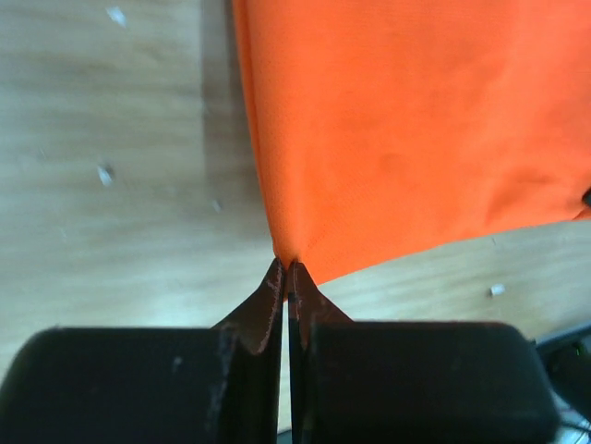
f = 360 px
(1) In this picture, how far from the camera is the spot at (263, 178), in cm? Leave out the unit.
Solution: 13.6
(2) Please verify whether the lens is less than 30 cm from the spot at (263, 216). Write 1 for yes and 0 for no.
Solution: 1
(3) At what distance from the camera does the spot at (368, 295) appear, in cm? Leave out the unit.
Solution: 23.3
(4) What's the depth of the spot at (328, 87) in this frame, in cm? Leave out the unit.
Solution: 13.8
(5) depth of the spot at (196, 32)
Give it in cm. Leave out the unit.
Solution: 12.3
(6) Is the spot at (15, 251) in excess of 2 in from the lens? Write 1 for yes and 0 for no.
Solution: 1
